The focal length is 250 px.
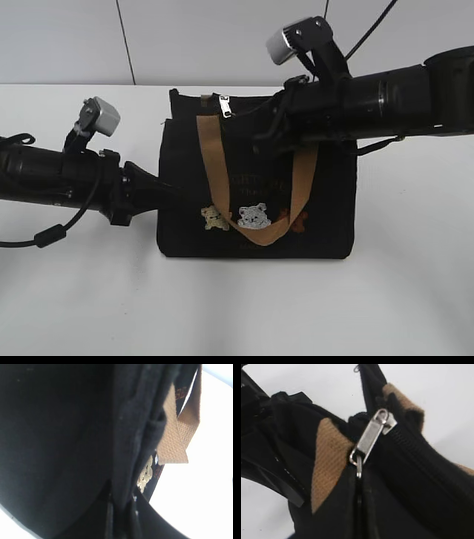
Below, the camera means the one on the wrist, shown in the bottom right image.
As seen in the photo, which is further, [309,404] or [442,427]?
[442,427]

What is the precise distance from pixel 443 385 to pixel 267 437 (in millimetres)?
280

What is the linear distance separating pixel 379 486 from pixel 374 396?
0.257ft

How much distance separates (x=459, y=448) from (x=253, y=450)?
9.46 inches

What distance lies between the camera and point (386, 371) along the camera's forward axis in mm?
430

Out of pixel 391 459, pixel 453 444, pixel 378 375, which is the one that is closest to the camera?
pixel 391 459

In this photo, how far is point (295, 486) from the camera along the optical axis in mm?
227

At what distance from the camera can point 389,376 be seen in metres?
0.421

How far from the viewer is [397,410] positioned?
0.457 feet

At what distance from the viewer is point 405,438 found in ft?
0.429

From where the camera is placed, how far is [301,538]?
0.222ft

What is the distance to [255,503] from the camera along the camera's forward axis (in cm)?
34.6

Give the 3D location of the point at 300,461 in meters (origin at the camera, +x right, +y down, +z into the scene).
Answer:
(-0.046, 0.008, 0.201)

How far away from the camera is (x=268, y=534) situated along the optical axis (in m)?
0.318

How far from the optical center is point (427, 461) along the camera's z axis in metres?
0.124

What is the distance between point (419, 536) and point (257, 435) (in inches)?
7.47

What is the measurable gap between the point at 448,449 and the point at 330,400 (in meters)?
0.213

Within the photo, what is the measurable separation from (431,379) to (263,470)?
0.961 ft

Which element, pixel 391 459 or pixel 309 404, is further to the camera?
pixel 309 404

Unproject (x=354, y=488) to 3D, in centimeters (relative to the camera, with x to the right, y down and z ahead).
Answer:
(-0.1, 1.4, 9.8)

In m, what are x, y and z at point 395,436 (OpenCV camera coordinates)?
(0.021, -0.008, 0.133)

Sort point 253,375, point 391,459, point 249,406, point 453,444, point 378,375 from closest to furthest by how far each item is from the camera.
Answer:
point 391,459, point 378,375, point 249,406, point 453,444, point 253,375

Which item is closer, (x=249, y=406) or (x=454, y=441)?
(x=249, y=406)
